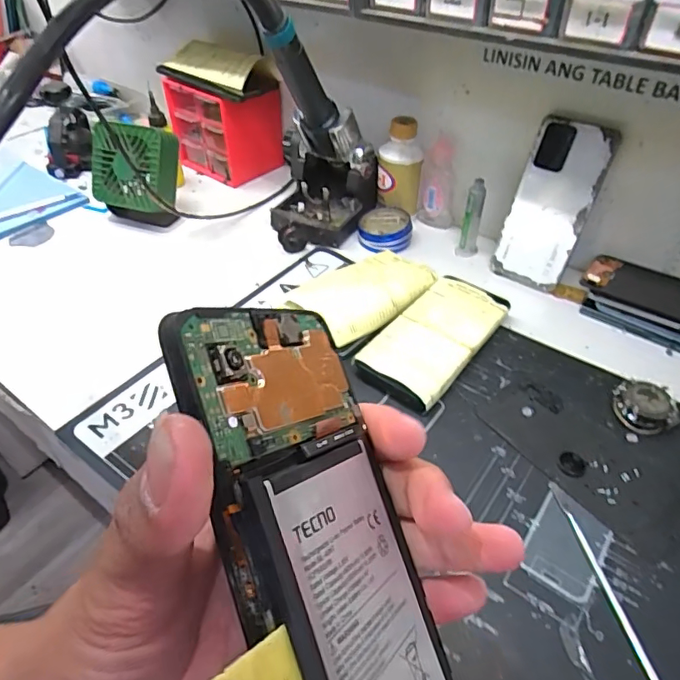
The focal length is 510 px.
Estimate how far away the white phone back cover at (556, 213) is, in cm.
52.3
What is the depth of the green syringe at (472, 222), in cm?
57.2
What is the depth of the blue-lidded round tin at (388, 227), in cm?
61.2
